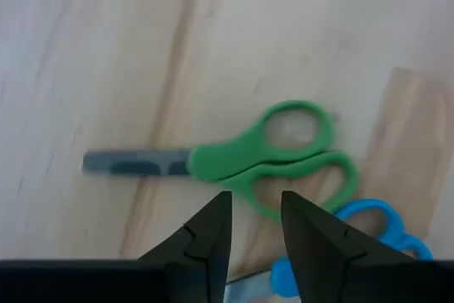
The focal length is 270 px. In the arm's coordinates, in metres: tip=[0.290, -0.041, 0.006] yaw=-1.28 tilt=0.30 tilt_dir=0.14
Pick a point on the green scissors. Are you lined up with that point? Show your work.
Green scissors: pixel (228, 163)
Where the gripper would land: (253, 192)
Offset right in the image ≈ -0.012 m
Offset up in the image ≈ 0.014 m
Image right, in the arm's axes = (cos(yaw), sin(yaw)) = (cos(-1.28), sin(-1.28)) = (0.287, -0.958)
Image up, in the arm's axes = (-sin(yaw), cos(yaw)) = (0.958, 0.287)
Move = offset right × image right + offset up × image up = -0.012 × (0.287, -0.958) + 0.014 × (0.958, 0.287) = (0.010, 0.016) m
New position = tip + move = (0.290, -0.041) + (0.010, 0.016) = (0.300, -0.025) m
Length of the move = √(0.010² + 0.016²) = 0.019 m
Lined up (within 0.02 m)? 0.019 < 0.02, so yes
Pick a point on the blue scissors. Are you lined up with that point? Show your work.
Blue scissors: pixel (394, 238)
Where the gripper would land: (253, 192)
Offset right in the image ≈ 0.069 m
Offset up in the image ≈ -0.024 m
Image right, in the arm's axes = (cos(yaw), sin(yaw)) = (cos(-1.28), sin(-1.28)) = (0.287, -0.958)
Image up, in the arm's axes = (-sin(yaw), cos(yaw)) = (0.958, 0.287)
Move = offset right × image right + offset up × image up = 0.069 × (0.287, -0.958) + (-0.024) × (0.958, 0.287) = (-0.003, -0.073) m
New position = tip + move = (0.290, -0.041) + (-0.003, -0.073) = (0.287, -0.114) m
Length of the move = √((-0.003)² + (-0.073)²) = 0.073 m
Lined up (within 0.02 m)? 0.073 ≥ 0.02, so no
